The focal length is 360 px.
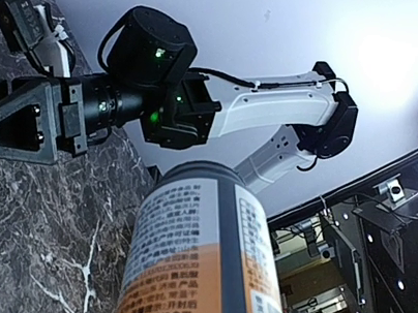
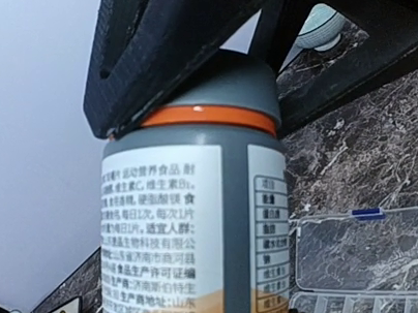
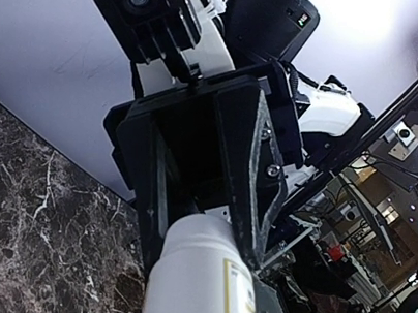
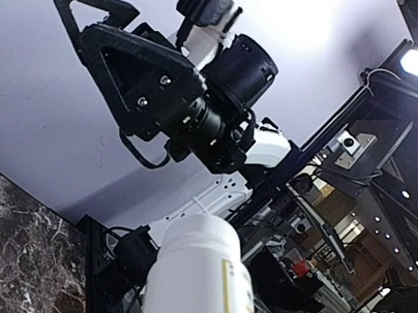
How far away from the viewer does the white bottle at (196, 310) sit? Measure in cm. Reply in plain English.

Estimated at 8.3 centimeters.

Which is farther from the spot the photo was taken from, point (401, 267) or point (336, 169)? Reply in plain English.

Point (401, 267) is more distant.

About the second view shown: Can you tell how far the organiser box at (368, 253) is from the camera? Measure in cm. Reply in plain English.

Depth: 28.3 centimeters.

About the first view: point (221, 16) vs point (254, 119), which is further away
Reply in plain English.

Point (221, 16) lies farther out.

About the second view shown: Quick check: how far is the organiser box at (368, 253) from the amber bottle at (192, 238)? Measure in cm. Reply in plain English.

It's about 26.6 centimeters.

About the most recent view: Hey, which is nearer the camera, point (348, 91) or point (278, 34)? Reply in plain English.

It looks like point (278, 34) is nearer.

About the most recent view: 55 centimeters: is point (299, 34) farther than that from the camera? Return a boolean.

True

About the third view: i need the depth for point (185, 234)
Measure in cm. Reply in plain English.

Approximately 11.4 centimeters.

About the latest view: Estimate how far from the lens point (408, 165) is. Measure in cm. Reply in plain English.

Looks like 462.8 centimeters.

